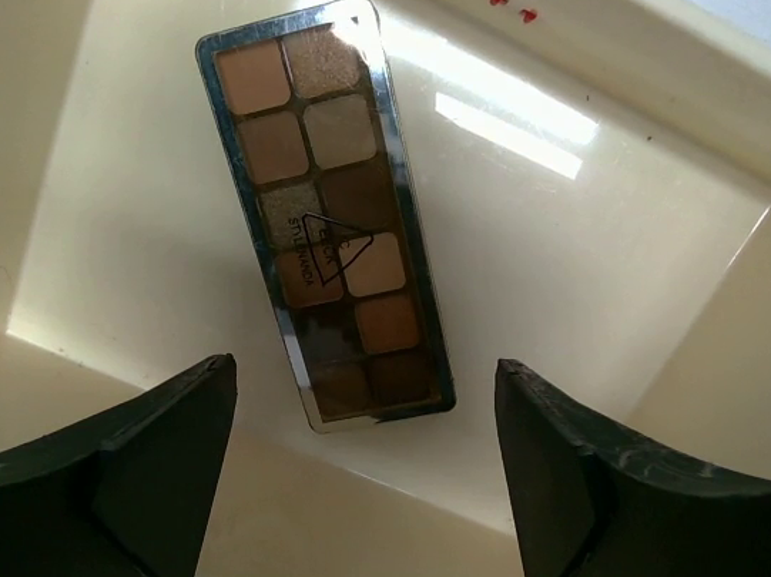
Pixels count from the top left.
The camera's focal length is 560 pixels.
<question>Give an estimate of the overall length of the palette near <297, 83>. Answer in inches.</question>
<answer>5.1</answer>
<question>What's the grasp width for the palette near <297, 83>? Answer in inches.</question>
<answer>2.0</answer>
